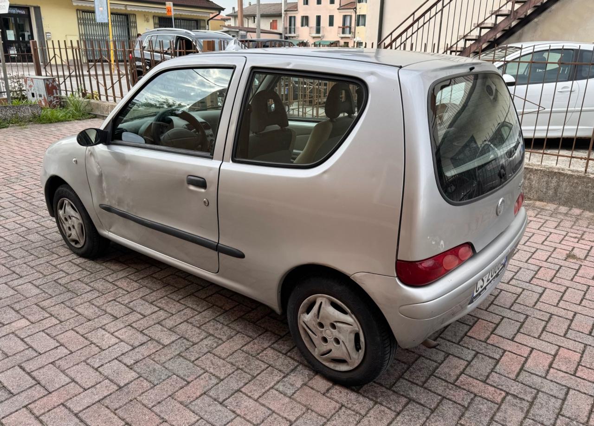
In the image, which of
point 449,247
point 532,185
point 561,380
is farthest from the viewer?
point 532,185

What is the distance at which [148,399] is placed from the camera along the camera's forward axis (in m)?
2.64

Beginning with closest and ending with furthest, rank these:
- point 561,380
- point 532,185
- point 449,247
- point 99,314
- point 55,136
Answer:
1. point 449,247
2. point 561,380
3. point 99,314
4. point 532,185
5. point 55,136

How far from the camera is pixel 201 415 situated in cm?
254

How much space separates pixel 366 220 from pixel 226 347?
1333 millimetres

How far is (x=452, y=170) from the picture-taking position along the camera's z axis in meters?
2.37

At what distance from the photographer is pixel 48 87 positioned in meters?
11.9

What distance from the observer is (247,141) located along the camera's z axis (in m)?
2.86

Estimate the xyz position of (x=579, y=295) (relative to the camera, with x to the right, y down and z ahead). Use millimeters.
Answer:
(2118, 616, 3756)

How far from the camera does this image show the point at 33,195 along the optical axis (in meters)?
6.00

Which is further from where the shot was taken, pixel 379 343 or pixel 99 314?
pixel 99 314

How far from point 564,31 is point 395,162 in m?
11.6

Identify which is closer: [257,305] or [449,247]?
[449,247]

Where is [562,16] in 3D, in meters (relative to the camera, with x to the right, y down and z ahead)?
(6.08, -4.49, 11.45)

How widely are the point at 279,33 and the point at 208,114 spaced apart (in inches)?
2661

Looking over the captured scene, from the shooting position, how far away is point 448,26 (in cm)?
1341

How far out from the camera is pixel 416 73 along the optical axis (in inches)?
92.9

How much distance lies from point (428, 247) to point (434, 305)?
0.94 feet

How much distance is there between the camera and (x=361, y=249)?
2.40 metres

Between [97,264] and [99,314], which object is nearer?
[99,314]

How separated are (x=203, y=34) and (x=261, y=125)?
14784mm

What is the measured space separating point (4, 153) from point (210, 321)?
6.57 meters

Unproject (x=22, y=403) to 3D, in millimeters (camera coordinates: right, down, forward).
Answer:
(-1426, 989, 2602)
